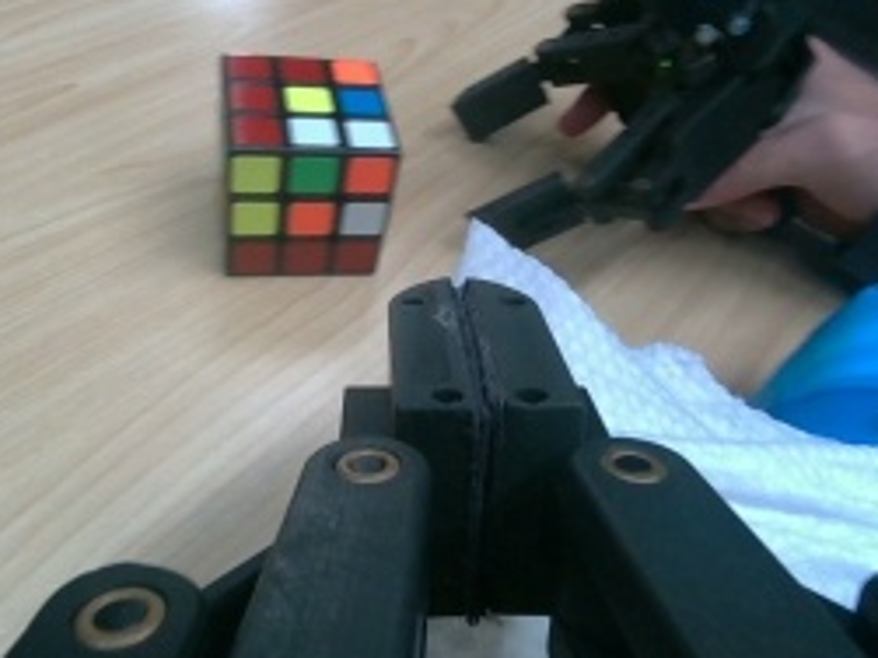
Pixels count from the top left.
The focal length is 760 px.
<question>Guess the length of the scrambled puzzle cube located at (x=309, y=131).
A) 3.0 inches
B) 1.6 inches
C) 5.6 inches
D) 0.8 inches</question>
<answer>A</answer>
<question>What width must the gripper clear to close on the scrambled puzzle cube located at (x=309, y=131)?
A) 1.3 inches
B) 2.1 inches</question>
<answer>B</answer>
